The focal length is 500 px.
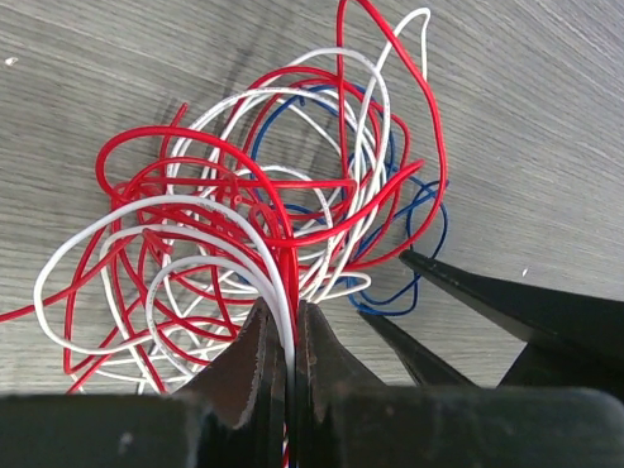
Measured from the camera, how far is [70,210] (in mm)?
172

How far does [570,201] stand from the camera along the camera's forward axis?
340 millimetres

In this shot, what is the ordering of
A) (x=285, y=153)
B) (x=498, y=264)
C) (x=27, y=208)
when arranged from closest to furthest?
(x=27, y=208), (x=285, y=153), (x=498, y=264)

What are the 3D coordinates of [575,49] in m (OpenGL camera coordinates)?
(0.151, 0.106, -0.290)

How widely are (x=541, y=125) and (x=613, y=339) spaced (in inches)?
6.46

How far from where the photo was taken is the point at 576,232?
14.05 inches

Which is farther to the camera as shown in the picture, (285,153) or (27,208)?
(285,153)

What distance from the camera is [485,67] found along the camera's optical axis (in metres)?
0.256

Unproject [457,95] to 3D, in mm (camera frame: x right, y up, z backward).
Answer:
(73, 69, -252)

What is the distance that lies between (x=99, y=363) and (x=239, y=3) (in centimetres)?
14.6

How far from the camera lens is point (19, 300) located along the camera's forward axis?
0.172 meters

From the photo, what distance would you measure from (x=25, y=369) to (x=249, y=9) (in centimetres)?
15.8

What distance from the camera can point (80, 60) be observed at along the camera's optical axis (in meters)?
0.159

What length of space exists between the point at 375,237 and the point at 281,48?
0.098 m

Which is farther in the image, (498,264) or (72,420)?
(498,264)

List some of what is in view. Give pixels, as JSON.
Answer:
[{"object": "cables", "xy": [262, 220]}]

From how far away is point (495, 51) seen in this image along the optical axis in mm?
256

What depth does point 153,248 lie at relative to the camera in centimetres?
18.2
